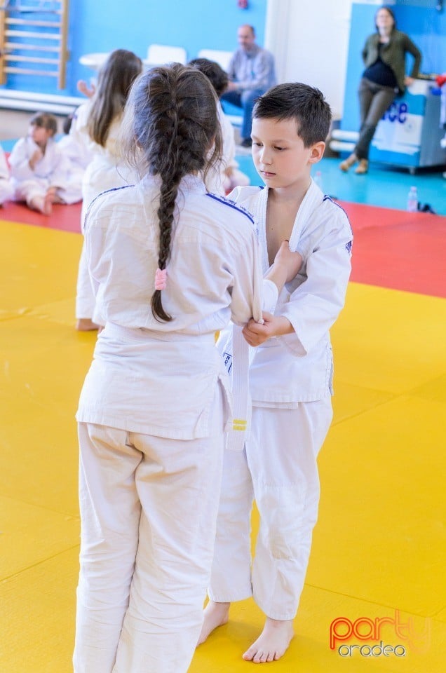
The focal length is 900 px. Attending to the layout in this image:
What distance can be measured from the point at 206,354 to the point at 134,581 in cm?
48

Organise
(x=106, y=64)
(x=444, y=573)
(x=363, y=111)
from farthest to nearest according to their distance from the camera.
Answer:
(x=363, y=111) > (x=106, y=64) > (x=444, y=573)

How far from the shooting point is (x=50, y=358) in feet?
14.4

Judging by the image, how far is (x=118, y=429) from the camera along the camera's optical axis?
5.66ft

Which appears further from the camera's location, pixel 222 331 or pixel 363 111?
pixel 363 111

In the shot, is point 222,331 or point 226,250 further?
point 222,331

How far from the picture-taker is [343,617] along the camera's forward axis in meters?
2.40

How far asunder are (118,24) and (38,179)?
21.4 ft

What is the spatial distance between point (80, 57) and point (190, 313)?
1329cm

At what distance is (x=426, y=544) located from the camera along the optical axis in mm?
2814

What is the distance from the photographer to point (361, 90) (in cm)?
1084

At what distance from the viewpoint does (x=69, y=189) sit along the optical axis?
323 inches

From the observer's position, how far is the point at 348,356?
4.61 metres

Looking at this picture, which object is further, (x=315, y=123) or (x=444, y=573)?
(x=444, y=573)

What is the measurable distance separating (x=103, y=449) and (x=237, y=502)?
0.56 metres

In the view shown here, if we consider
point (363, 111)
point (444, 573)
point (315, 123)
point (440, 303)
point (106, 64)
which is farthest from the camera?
point (363, 111)

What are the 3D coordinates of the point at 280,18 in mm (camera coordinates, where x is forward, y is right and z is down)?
(12461, 788, -4387)

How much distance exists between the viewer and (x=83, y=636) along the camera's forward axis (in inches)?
72.2

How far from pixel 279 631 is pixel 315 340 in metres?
0.75

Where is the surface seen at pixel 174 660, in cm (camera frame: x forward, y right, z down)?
(182, -10, 65)

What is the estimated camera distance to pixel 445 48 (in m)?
11.4

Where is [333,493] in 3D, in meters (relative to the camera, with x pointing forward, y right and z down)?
(3.13, 0.38, 0.55)

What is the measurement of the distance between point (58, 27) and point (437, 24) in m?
6.00
